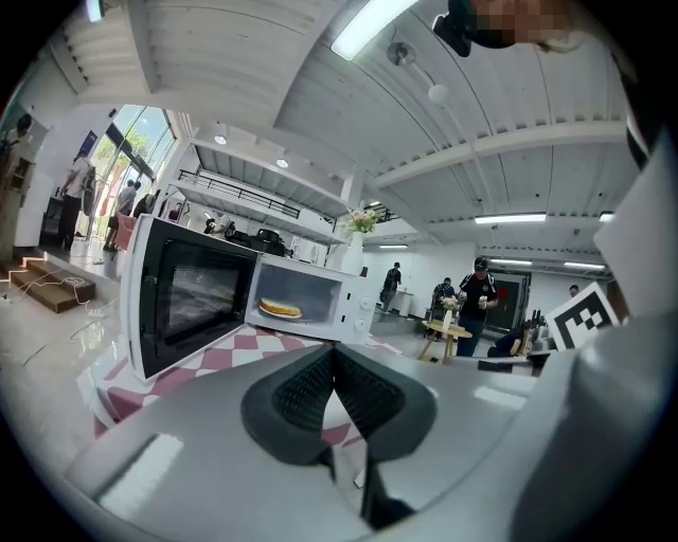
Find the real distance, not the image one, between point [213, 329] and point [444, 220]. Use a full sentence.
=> In the real scene, point [213, 329] and point [444, 220] are separated by 4.34 meters, point to point.
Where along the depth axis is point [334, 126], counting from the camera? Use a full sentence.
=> Point [334, 126] is at a depth of 1.72 meters.
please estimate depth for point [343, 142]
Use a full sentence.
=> Seen from the camera, point [343, 142] lies at a depth of 1.99 meters.
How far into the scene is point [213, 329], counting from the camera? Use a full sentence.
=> The depth of point [213, 329] is 0.31 meters.
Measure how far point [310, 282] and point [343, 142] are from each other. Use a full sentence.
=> The distance of point [310, 282] from point [343, 142] is about 2.38 meters.
